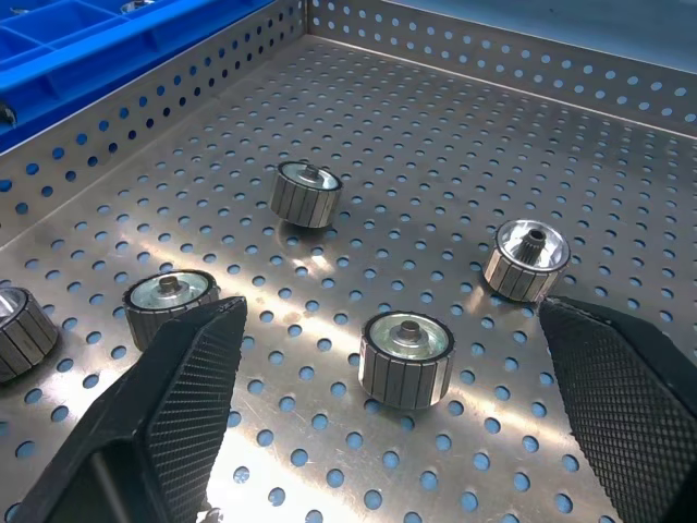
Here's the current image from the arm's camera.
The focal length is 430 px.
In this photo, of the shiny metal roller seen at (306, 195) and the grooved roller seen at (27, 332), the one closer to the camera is the grooved roller.
